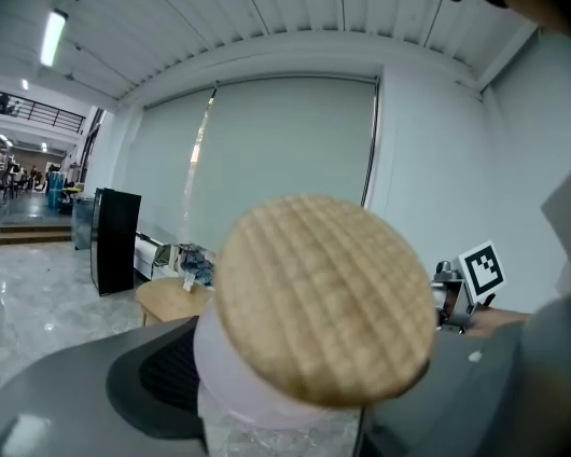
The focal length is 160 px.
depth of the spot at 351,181 Roughly 120 centimetres from the viewpoint.
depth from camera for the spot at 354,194 119 centimetres from the camera.
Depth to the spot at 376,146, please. I'd say 115 centimetres.
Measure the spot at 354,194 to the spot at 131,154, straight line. Straight line: 352 centimetres.
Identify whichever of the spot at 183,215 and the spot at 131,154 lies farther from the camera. Looks like the spot at 131,154.
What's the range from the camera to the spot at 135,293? It's 129 centimetres away.
